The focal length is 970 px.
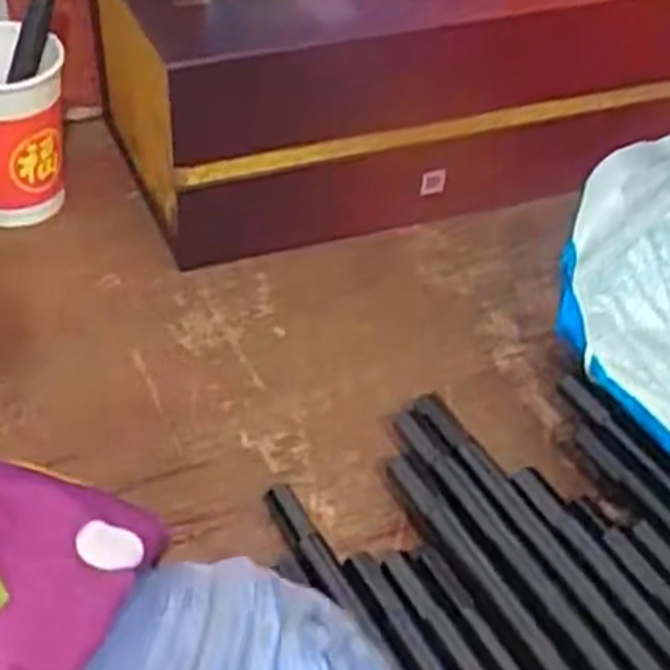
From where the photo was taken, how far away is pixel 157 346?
1.489 feet

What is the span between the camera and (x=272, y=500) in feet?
1.215

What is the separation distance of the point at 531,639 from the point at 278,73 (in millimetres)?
274

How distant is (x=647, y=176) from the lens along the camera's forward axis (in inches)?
17.39

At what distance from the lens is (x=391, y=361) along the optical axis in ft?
1.496

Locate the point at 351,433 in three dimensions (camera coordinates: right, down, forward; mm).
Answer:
(7, 42, 414)

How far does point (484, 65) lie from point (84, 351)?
24.0 cm

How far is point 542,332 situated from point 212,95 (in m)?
0.196

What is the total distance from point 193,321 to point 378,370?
0.092 meters

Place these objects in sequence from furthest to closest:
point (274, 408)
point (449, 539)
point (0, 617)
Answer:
point (274, 408) > point (449, 539) > point (0, 617)

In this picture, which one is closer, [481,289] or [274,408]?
[274,408]

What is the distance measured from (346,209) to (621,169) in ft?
0.459

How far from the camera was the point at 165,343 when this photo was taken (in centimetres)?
45.4

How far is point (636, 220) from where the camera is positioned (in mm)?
442

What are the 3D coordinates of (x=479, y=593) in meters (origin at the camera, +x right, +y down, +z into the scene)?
(0.051, 0.092, 0.345)

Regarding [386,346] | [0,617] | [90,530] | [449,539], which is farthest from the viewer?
[386,346]

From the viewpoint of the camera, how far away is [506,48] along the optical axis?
0.491m

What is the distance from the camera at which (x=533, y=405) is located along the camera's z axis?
0.434 metres

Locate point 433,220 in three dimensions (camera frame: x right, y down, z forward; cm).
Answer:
(5.3, -6.1, 53.6)

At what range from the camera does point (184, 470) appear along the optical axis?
0.392 meters

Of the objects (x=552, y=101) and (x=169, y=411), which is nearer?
(x=169, y=411)

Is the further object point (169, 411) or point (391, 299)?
point (391, 299)

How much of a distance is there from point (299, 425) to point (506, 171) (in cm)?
20.5
